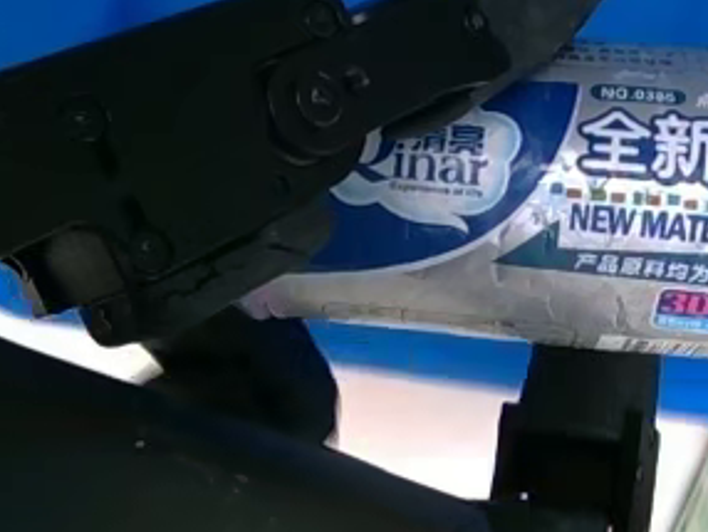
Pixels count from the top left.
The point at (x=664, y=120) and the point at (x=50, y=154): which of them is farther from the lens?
the point at (x=664, y=120)
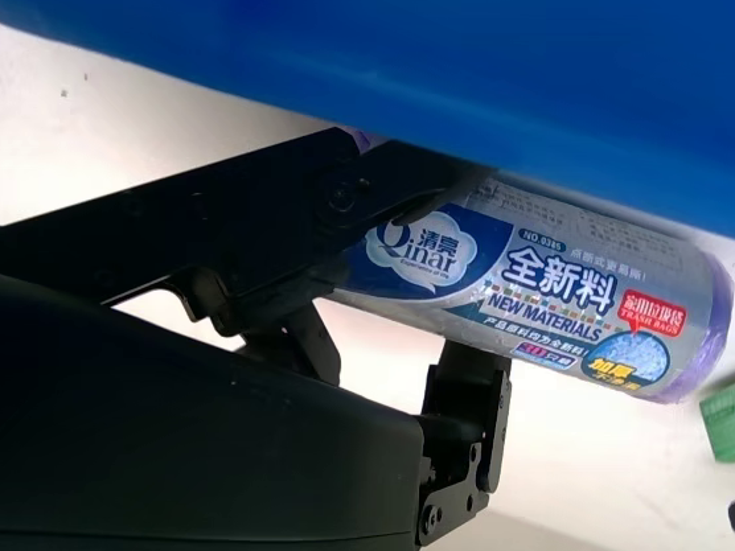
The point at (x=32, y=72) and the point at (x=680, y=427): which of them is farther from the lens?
the point at (x=680, y=427)
